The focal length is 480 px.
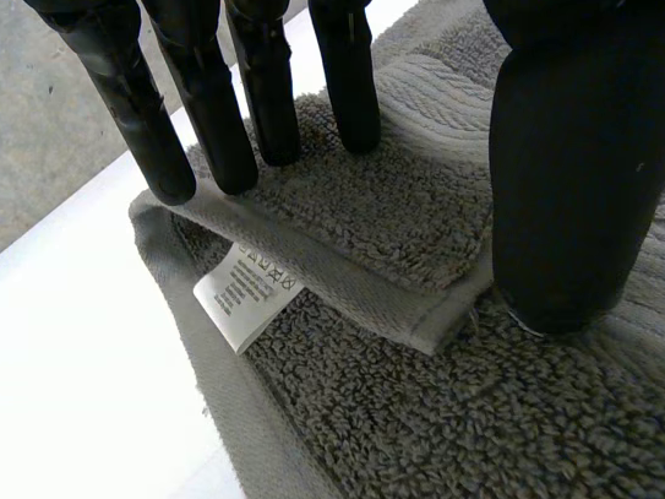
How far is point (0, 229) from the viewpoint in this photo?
0.556 m

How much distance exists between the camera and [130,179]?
51.5 cm

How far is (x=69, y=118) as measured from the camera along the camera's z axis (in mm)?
558

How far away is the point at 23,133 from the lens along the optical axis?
0.542 metres

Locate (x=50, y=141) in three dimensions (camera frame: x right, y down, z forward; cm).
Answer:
(-32.3, -12.4, 55.6)

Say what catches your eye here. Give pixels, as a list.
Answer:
- towel (441, 446)
- white care label (245, 292)

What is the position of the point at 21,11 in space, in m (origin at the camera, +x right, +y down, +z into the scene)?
(-0.328, -0.251, 0.512)

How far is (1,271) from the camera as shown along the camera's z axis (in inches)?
19.39

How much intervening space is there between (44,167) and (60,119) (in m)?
0.058

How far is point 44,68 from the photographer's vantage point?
53.4 cm

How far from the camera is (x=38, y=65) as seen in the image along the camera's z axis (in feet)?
1.743

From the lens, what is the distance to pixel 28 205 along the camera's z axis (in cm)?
56.3

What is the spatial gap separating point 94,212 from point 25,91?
173 millimetres
